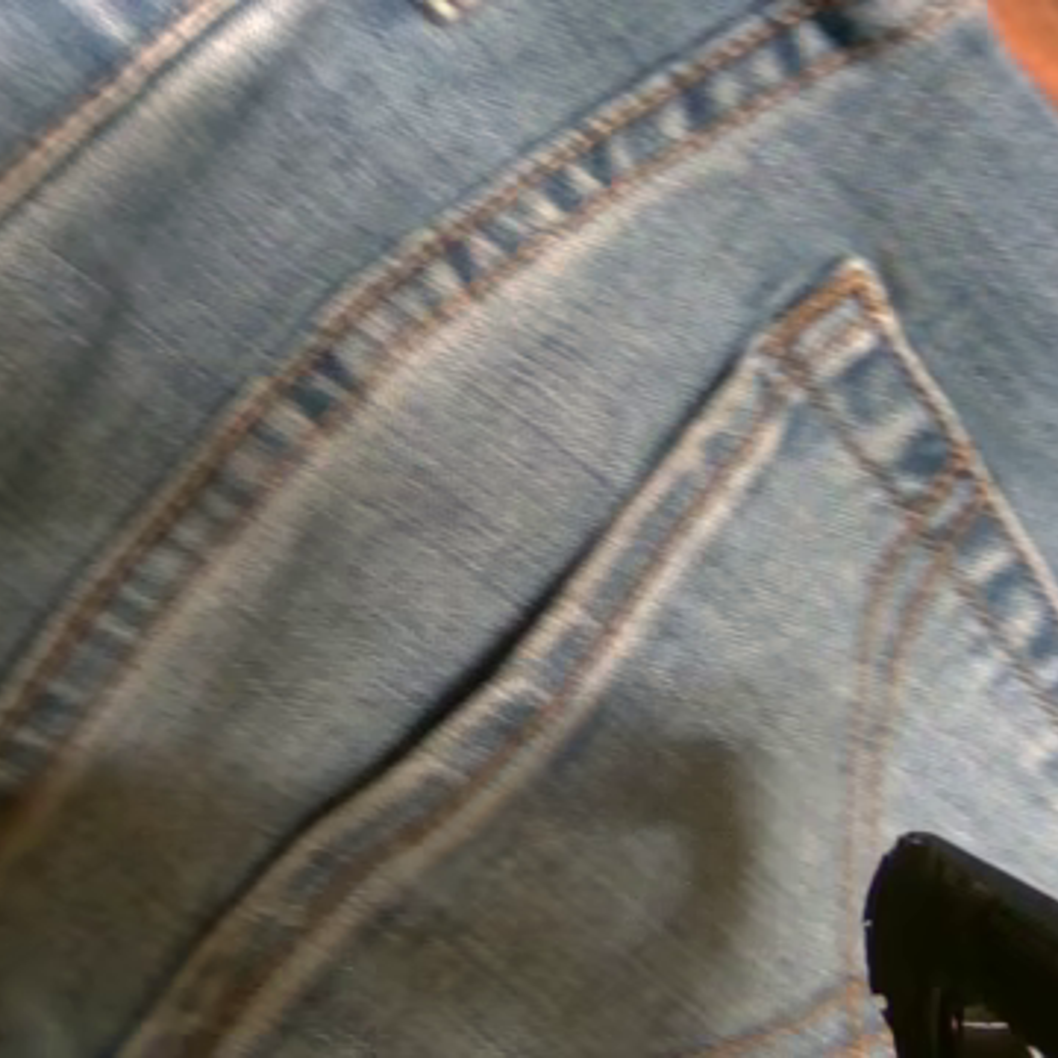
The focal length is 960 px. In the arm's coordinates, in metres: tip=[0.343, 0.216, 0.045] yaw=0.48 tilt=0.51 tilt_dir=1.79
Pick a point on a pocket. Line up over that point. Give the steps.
Pocket: at (718, 677)
Where the gripper would land: (381, 788)
Gap right in the picture ~ 0.051 m
Gap up in the picture ~ 0.014 m
Picture right, in the arm's axes = (cos(yaw), sin(yaw)) = (cos(0.48), sin(0.48)) = (0.887, 0.462)
Picture up, in the arm's axes = (-sin(yaw), cos(yaw)) = (-0.462, 0.887)
Move = gap right * picture right + gap up * picture up = 0.051 * (0.887, 0.462) + 0.014 * (-0.462, 0.887) = (0.039, 0.036) m
New position = tip + move = (0.343, 0.216) + (0.039, 0.036) = (0.382, 0.252) m
Distance to move = sqrt(0.039**2 + 0.036**2) = 0.053 m
Already lined up (within 0.02 m)? 0.053 >= 0.02, so no
